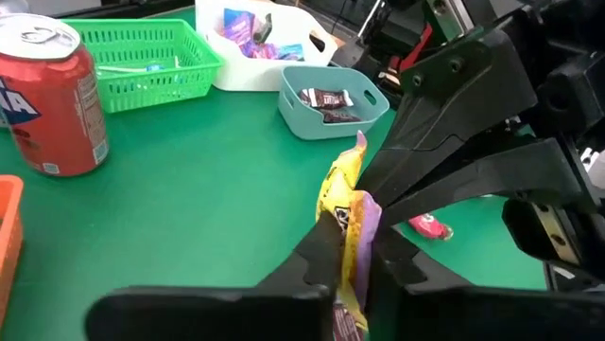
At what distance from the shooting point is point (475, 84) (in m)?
0.10

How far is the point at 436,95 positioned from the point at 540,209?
7.4 centimetres

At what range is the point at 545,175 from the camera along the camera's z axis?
0.11m

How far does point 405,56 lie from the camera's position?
52.0cm

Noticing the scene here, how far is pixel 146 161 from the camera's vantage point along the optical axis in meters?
0.32

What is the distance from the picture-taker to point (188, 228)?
0.29 meters

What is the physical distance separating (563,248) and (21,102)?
33.8 cm

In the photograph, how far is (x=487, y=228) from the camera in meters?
0.43

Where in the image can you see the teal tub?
[331, 118]

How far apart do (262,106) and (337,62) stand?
225 millimetres

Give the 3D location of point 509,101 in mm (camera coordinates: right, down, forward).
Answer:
(70, -25, 104)

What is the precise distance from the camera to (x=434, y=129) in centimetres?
11.2

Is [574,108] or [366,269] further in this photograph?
[574,108]

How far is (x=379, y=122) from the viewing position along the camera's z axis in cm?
52.1

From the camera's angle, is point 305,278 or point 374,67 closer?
point 305,278

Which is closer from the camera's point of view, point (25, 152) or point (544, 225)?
point (544, 225)

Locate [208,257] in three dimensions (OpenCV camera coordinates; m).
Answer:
(-0.087, 0.075, 0.275)
